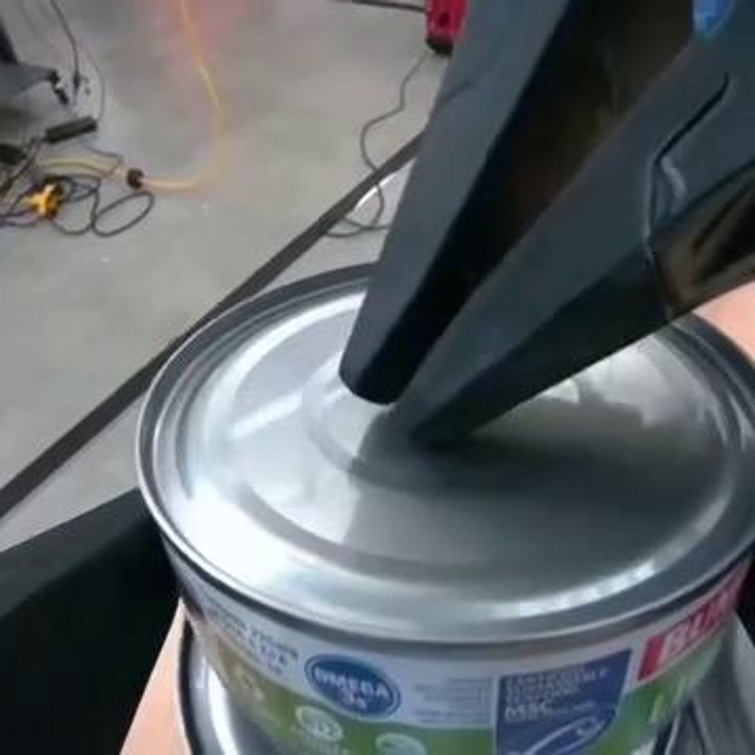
Question: From where this photo was taken, how far away is the top tin located at (546,531)?
Answer: About 77 mm

